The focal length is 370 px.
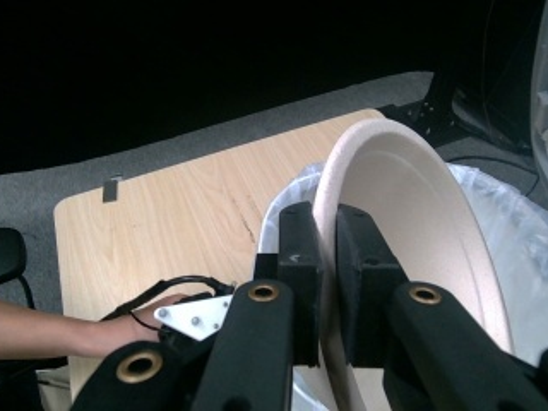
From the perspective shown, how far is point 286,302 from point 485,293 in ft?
0.537

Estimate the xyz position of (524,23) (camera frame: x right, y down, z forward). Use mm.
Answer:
(913, -664, 1320)

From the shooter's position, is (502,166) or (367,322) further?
(502,166)

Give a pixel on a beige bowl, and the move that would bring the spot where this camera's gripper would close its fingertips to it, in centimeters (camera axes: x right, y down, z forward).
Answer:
(425,249), offset (6.9, 1.7, 8.4)

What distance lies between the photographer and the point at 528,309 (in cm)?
24.6

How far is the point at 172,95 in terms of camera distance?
1308mm

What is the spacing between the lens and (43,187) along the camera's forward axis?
4.809 feet

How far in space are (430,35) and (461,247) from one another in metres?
1.664

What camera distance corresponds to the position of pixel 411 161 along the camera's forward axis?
189 millimetres

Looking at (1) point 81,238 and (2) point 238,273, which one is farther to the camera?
(1) point 81,238

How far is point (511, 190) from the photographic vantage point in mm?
279

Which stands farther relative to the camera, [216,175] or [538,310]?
[216,175]

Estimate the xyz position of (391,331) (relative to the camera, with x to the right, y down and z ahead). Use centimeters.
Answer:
(2.3, 2.5, 7.2)

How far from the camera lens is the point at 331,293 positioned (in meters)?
0.090

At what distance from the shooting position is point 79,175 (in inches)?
58.72

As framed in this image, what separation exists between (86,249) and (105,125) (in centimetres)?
88.6

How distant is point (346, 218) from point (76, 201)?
59.1cm

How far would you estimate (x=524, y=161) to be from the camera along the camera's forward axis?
1.572 metres
